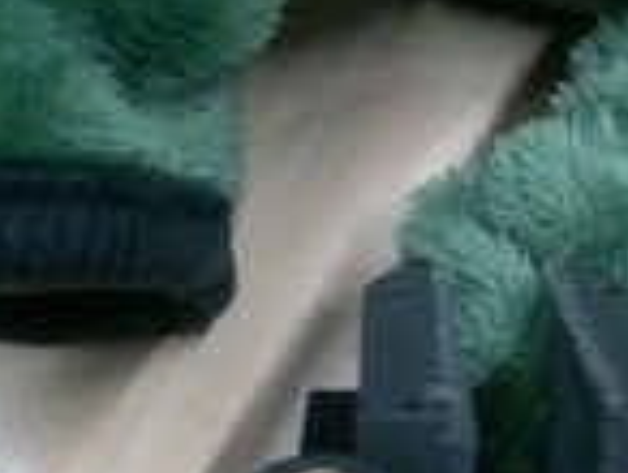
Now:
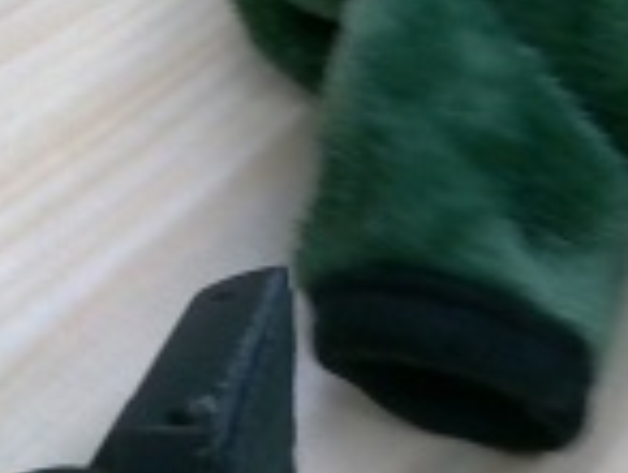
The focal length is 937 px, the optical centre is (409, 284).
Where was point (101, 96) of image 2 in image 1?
out of view
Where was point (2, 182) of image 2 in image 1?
out of view
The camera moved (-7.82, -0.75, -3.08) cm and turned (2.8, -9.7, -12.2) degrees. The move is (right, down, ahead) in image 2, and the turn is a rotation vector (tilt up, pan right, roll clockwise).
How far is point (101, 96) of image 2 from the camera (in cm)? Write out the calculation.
Match in image 1: out of view, so can't triangulate
Depth by eye ≈ 17.7 cm
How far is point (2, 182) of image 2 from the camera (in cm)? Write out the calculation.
Match in image 1: out of view, so can't triangulate
Depth by eye ≈ 16.5 cm
